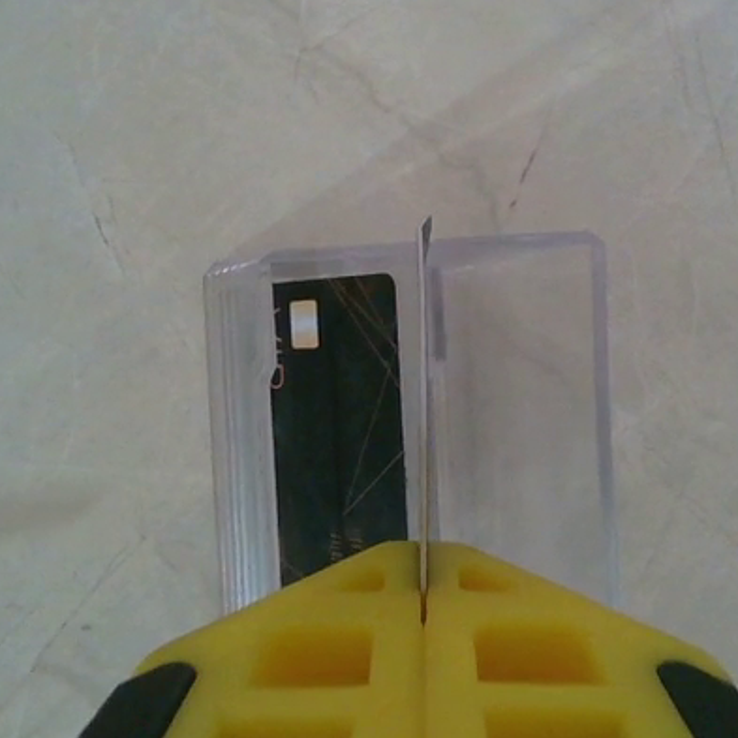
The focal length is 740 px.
In this picture, the black credit card is left of the gripper or right? left
How far should I advance the hand so its fingertips are level with the black credit card in inches? Leave out the unit. 3.3
